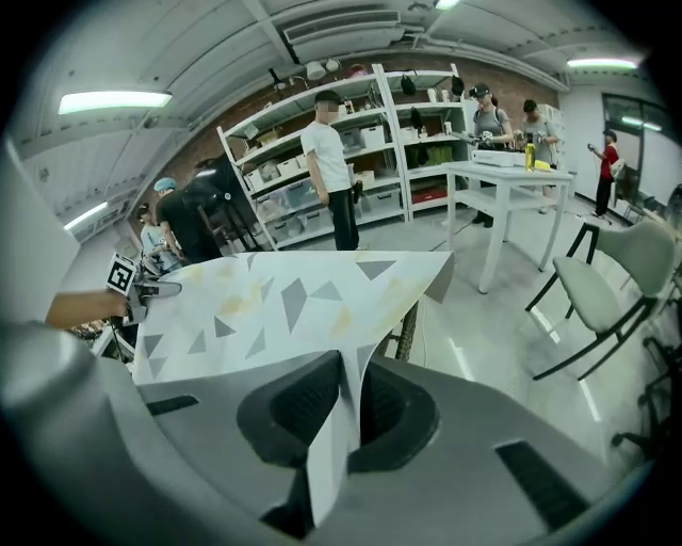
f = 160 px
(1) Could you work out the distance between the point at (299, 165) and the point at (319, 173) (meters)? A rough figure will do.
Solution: 0.81 meters
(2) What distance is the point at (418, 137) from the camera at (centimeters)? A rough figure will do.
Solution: Depth: 151 centimeters.
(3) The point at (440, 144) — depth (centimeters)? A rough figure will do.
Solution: Around 170 centimeters.
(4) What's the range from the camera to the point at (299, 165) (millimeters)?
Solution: I'd estimate 1707 millimeters.
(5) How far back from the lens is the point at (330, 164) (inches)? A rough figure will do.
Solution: Maybe 45 inches.
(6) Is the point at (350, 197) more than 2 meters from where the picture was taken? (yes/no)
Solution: No.
